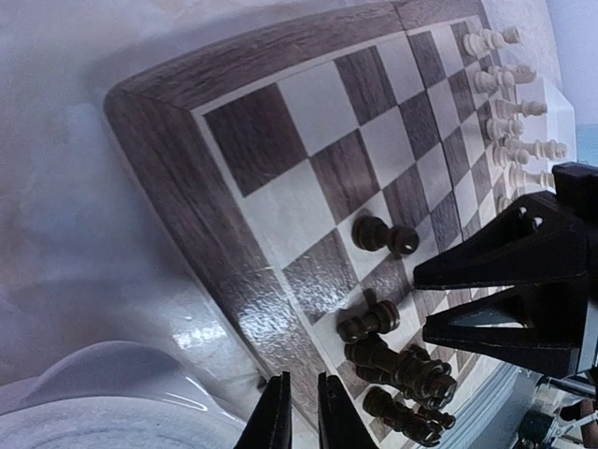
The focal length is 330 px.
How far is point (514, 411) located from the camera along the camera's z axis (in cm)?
52.9

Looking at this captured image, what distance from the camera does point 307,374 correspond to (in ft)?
0.446

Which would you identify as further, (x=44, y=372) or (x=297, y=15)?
(x=297, y=15)

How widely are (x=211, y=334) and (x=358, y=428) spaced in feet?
0.288

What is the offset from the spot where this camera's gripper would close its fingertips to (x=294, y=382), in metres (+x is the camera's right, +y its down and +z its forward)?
(-0.004, 0.017, 0.038)

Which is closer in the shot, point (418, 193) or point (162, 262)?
point (162, 262)

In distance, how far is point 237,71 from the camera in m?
0.101

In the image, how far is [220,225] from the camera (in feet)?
0.347

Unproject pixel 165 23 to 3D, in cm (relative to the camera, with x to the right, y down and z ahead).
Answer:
(-5.3, -7.9, 10.6)

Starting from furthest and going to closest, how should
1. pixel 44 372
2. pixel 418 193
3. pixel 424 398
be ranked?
pixel 418 193
pixel 424 398
pixel 44 372

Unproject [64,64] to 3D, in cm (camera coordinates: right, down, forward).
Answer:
(-8.4, -5.7, 8.7)

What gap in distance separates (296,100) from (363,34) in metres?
0.052

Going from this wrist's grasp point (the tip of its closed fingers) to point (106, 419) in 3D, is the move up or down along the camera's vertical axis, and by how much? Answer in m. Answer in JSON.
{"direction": "down", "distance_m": 0.026}

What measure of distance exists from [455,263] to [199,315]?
0.111 metres

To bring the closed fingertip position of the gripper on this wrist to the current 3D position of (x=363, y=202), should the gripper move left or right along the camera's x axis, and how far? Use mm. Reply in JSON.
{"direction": "right", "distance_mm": 26}

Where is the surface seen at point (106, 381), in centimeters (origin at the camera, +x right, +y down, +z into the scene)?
(-7.2, 5.8, 9.9)

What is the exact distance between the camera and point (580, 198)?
108 mm

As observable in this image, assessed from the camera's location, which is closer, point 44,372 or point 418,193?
point 44,372

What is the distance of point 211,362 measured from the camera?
0.444ft

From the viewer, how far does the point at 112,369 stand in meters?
0.103

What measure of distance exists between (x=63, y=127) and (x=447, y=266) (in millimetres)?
161

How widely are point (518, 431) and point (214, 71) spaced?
41.82 inches

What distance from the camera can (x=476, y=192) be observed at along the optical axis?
0.204 metres

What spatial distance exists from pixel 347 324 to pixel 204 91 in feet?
0.357

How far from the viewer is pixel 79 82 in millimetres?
92

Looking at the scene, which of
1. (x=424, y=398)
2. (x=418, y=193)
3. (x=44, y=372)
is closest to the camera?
(x=44, y=372)

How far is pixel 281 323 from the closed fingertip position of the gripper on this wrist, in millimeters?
34
